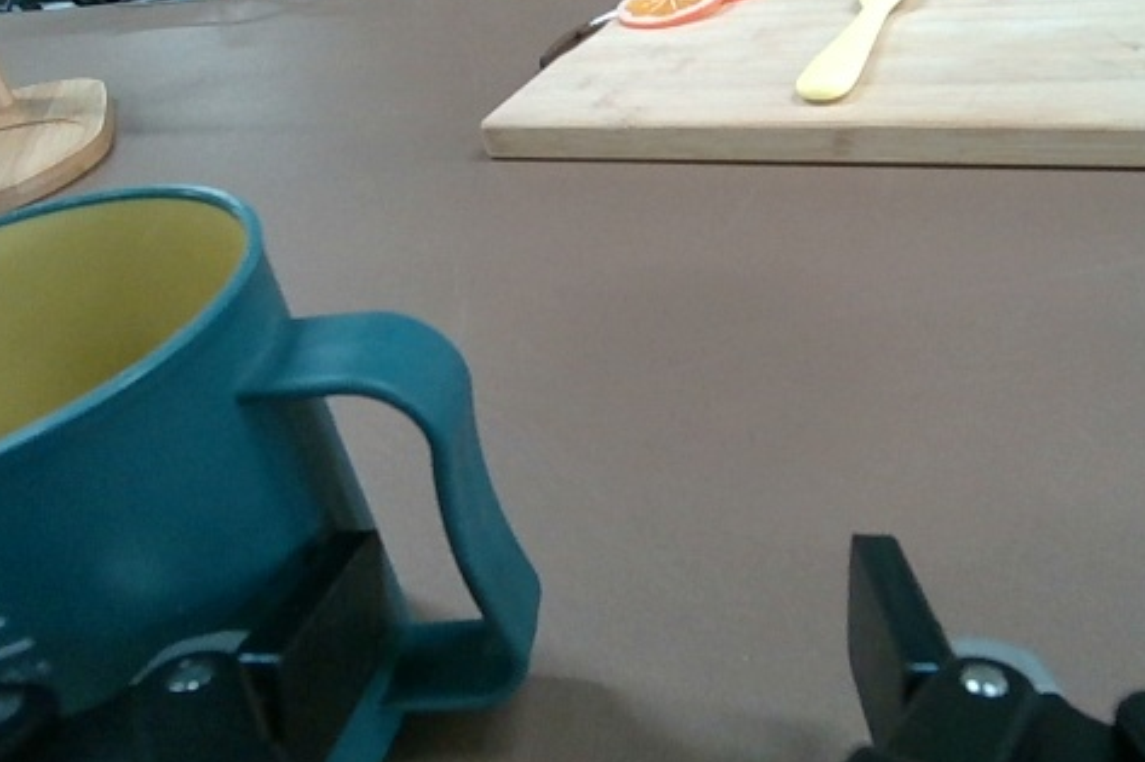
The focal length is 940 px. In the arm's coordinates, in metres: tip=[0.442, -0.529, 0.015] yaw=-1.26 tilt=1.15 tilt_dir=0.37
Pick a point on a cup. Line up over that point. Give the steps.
Cup: pixel (119, 458)
Spot straight below the gripper: (637, 683)
Gap right in the image ≈ -0.048 m
Gap up in the image ≈ -0.026 m (as if seen from straight overhead; perspective puts the point's pixel above the landing spot)
Image right, in the arm's axes = (cos(yaw), sin(yaw)) = (cos(-1.26), sin(-1.26)) = (0.306, -0.952)
Image up, in the arm's axes = (-sin(yaw), cos(yaw)) = (0.952, 0.306)
Move = gap right × image right + gap up × image up = -0.048 × (0.306, -0.952) + (-0.026) × (0.952, 0.306) = (-0.039, 0.038) m
Goal = tip + move = (0.442, -0.529) + (-0.039, 0.038) = (0.403, -0.491) m
Distance to move = √((-0.039)² + 0.038²) = 0.054 m
Lined up already (within 0.02 m)? 0.054 ≥ 0.02, so no
